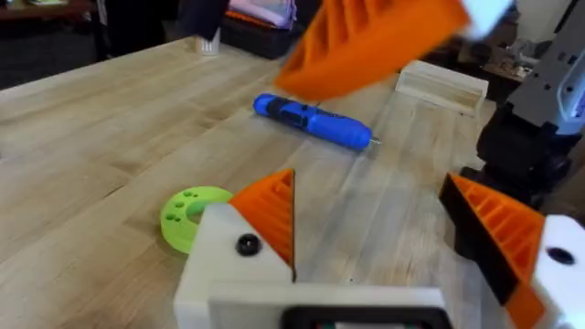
**Quick check: width of the screwdriver (centimeters)? Answer in a sentence.**
From the image, the width of the screwdriver is estimated at 4.3 cm.

**How long is the screwdriver in reality (centimeters)? Answer in a sentence.**
The longest side of the screwdriver is approximately 23.0 cm.

**From this vantage point, how far off is the screwdriver (centimeters)? Answer in a sentence.**
Seen from the camera, the screwdriver lies at a depth of 53.2 cm.

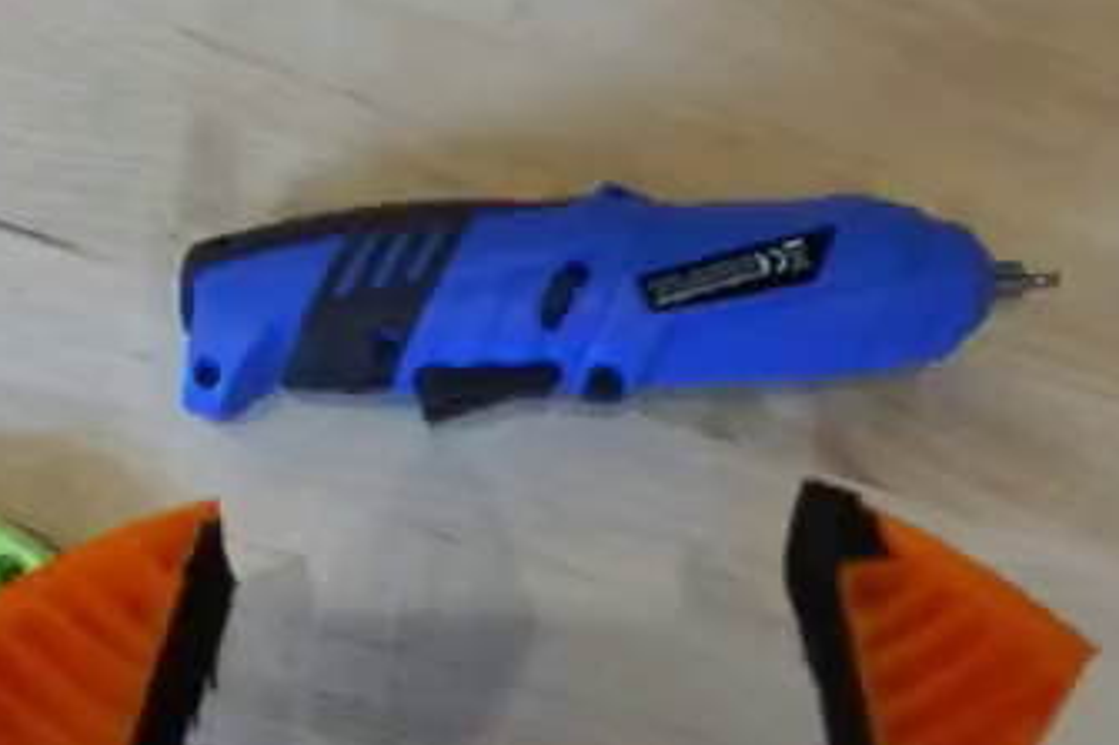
**Quick check: width of the blue handle (centimeters)? Answer in a sentence.**
From the image, the width of the blue handle is estimated at 4.9 cm.

**How long is the blue handle in reality (centimeters)? Answer in a sentence.**
The longest side of the blue handle is approximately 20.3 cm.

**From this vantage point, how far off is the blue handle (centimeters)? Answer in a sentence.**
Seen from the camera, the blue handle lies at a depth of 29.5 cm.

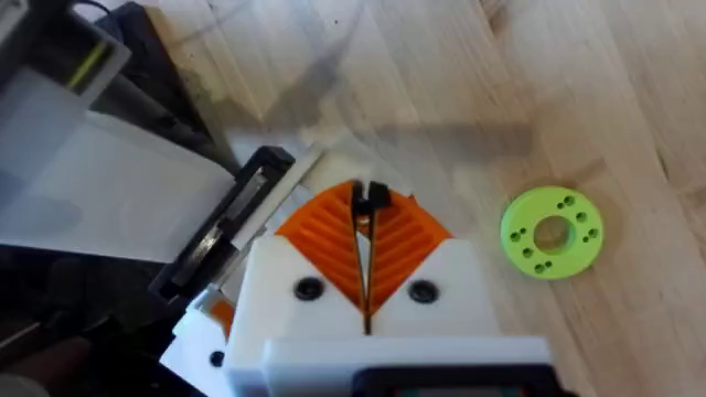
**Quick check: width of the green disc (centimeters)? Answer in a sentence.**
From the image, the width of the green disc is estimated at 8.9 cm.

**From this vantage point, how far off is the small dark screw at (423, 291) (centimeters)? Answer in a sentence.**
Seen from the camera, the small dark screw at (423, 291) lies at a depth of 13.7 cm.

